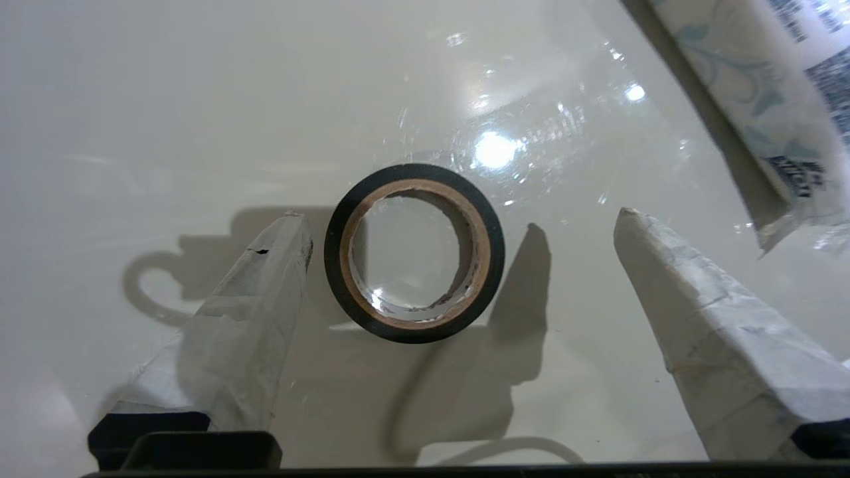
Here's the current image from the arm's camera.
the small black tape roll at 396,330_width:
70 mm.
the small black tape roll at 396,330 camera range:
168 mm.
